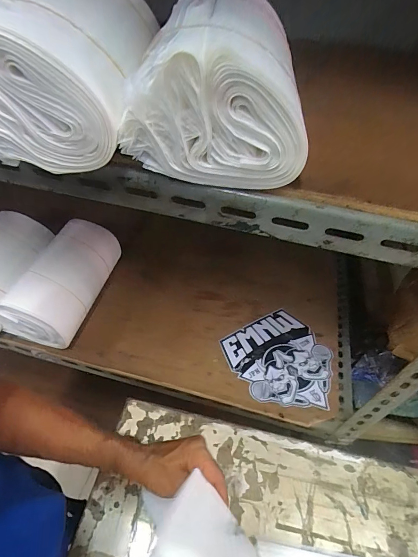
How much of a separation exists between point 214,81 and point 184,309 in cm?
50.9

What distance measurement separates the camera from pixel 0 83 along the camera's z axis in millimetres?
256

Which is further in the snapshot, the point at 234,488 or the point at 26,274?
the point at 26,274

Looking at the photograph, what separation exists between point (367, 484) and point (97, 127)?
2.064 ft

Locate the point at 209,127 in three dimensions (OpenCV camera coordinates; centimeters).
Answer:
(0.0, -11.7, 27.0)

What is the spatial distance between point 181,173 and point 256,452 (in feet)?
1.56

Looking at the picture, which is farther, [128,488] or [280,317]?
[280,317]

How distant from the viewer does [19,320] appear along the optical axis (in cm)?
56.0

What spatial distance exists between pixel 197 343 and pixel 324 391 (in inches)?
9.78

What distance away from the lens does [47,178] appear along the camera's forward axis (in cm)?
34.4

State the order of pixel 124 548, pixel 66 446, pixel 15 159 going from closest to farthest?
pixel 15 159 < pixel 66 446 < pixel 124 548

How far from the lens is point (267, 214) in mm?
318

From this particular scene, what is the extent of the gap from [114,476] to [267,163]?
0.50 metres

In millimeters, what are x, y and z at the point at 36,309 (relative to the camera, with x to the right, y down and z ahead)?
(-289, 52, 552)

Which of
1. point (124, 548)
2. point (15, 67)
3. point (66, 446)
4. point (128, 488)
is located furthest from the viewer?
point (128, 488)

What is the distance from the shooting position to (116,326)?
66.5 cm

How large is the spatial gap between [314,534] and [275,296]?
1.405ft

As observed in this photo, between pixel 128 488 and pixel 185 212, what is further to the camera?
pixel 128 488

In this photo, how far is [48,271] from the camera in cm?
59.4

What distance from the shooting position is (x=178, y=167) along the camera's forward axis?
0.30 metres

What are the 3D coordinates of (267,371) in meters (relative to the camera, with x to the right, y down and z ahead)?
(0.108, 0.174, 0.619)

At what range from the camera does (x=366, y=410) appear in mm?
492

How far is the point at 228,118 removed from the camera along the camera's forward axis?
26.3 cm
